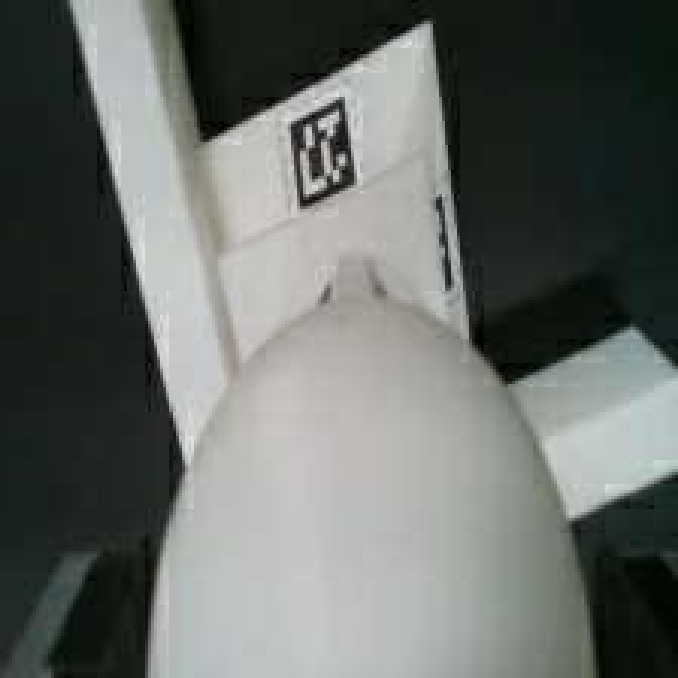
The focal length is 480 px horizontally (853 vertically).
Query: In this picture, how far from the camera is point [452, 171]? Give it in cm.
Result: 18.4
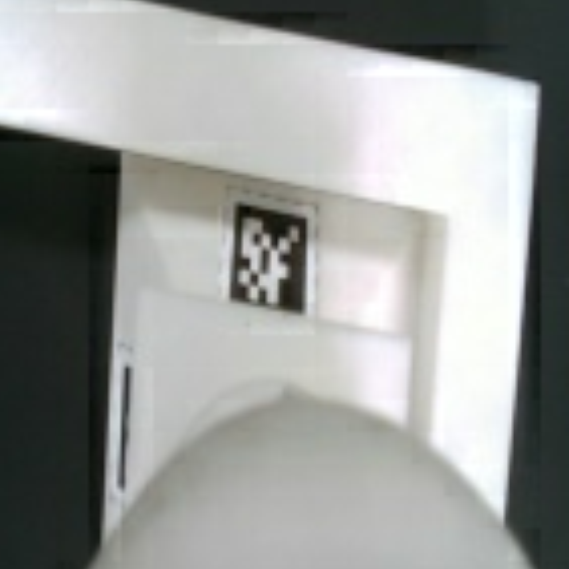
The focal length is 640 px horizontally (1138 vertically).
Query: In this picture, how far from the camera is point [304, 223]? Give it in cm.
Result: 17.6
